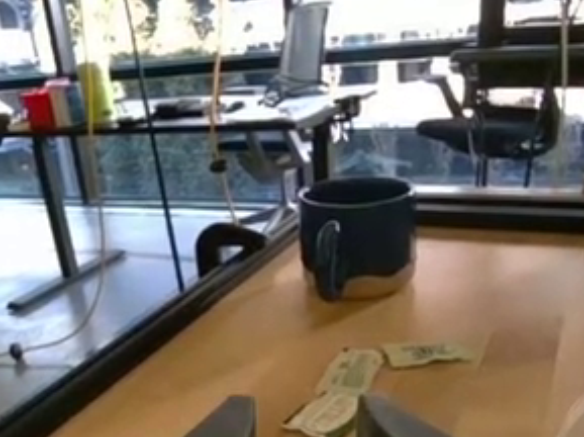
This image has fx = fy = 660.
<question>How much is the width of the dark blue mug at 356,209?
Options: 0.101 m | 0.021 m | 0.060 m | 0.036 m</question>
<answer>0.101 m</answer>
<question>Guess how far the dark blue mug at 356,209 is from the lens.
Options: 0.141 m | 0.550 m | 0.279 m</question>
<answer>0.550 m</answer>
